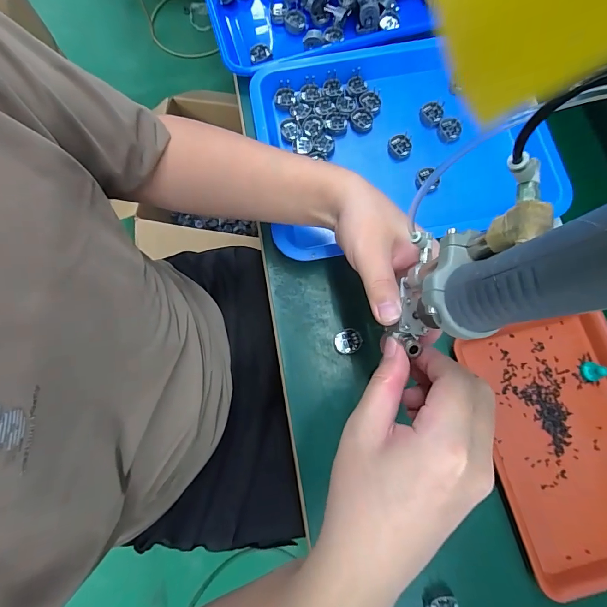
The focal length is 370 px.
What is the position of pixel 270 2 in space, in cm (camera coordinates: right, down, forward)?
(-4.5, -41.9, 49.1)

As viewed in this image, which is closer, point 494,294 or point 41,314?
point 494,294

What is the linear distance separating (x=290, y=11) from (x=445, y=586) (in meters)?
0.680

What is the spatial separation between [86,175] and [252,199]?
0.459 ft

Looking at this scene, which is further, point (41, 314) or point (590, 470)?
point (590, 470)

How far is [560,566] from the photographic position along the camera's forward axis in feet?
1.113

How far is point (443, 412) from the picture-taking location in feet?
0.635

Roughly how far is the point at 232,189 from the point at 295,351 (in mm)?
178

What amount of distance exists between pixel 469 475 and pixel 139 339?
0.252m

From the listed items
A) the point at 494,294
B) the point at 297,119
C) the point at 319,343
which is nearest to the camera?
the point at 494,294

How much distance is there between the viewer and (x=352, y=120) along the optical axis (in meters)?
0.444

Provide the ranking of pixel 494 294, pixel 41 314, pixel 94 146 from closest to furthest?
1. pixel 494 294
2. pixel 41 314
3. pixel 94 146

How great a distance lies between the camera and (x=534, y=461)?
363mm

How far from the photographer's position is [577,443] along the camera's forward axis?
1.201ft

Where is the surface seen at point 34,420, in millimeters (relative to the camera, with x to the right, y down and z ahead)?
(-154, 66, 216)

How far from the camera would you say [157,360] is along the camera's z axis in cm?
33.2

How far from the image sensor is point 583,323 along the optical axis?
0.387m

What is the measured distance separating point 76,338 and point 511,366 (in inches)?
15.42

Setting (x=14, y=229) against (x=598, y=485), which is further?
(x=598, y=485)

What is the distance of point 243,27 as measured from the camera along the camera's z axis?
52.3 centimetres

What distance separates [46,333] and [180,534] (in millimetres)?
398

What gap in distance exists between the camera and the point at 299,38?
47.2 cm

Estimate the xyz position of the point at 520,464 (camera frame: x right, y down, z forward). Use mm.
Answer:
(211, 155, 362)
